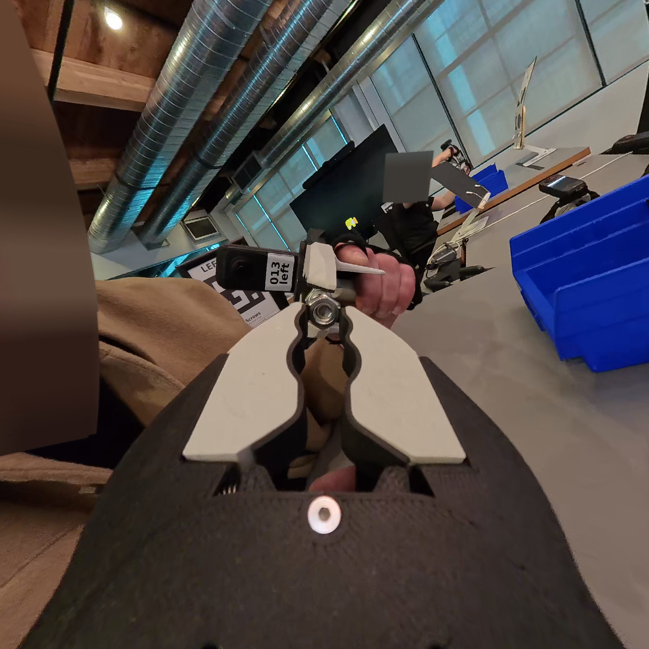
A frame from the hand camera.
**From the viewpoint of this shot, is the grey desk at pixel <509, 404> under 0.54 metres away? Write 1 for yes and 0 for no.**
1

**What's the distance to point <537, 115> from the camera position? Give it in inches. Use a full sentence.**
In this image, the depth of point <537, 115> is roughly 144 inches.

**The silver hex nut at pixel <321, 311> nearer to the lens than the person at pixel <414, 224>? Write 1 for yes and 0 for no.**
1

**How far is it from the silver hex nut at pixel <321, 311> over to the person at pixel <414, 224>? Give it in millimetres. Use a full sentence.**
The distance of the silver hex nut at pixel <321, 311> from the person at pixel <414, 224> is about 2341 millimetres.

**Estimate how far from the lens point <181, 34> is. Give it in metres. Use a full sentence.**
From where the picture was taken, point <181, 34> is about 2.25 metres away.

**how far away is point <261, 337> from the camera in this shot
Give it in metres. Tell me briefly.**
The camera sees point <261, 337> at a depth of 0.10 metres.

